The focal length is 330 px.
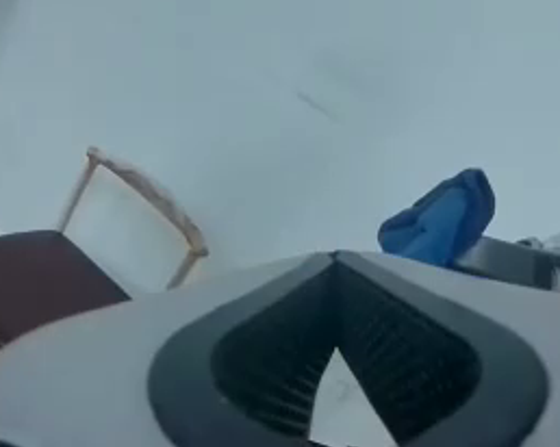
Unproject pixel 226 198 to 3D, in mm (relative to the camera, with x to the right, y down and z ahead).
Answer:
(-147, -66, 926)

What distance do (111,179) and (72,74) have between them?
33.7cm

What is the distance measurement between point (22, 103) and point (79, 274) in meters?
0.591

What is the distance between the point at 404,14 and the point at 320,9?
242mm

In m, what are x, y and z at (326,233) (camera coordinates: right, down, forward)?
(0.129, 0.030, 0.940)

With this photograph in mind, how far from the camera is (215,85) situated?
823mm

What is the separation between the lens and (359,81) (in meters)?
0.789

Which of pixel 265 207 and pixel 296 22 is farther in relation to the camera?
pixel 265 207

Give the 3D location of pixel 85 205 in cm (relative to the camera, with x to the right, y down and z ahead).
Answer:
(-59.5, -2.5, 97.5)

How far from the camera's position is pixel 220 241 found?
97.2cm

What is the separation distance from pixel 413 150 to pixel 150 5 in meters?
0.861

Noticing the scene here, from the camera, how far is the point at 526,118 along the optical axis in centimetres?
78.7

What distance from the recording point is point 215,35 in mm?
776

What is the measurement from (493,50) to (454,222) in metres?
0.887

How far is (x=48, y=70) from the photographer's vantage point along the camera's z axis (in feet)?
2.784

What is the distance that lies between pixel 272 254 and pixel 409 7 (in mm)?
804

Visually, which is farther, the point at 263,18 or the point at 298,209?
the point at 298,209

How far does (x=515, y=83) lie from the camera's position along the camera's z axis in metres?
0.754

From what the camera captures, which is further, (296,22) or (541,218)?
(541,218)

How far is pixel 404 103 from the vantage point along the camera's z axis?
2.623 ft

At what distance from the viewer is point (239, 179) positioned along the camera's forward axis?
90.4 cm
